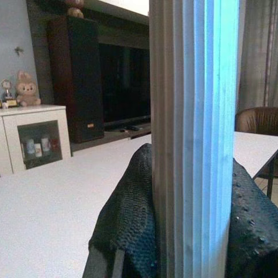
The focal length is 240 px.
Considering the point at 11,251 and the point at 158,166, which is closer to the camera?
the point at 158,166

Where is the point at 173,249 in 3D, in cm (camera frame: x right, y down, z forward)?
(0.9, 2.9, 6.1)

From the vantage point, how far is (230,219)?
6.1 cm

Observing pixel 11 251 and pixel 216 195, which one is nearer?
pixel 216 195

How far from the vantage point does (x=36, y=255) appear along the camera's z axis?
0.451m

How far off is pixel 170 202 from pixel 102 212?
1.9 centimetres

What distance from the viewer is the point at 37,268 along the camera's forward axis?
419 mm

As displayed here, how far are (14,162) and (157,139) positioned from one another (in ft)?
4.377

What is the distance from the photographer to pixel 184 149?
0.190ft

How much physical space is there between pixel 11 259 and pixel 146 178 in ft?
1.618

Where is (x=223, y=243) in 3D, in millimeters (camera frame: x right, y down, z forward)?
(23, 28, 60)

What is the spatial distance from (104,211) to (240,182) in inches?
1.57

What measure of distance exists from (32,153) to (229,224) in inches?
57.17

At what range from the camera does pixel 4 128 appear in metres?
1.185

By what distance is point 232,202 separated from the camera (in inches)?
2.45

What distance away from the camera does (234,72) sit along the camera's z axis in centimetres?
6.0

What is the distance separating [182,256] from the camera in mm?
60

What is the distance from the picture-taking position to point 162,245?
6.2 centimetres

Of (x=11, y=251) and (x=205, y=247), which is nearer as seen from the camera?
(x=205, y=247)

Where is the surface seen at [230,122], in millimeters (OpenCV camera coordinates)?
(24, -5, 60)

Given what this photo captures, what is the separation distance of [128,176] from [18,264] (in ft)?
1.544
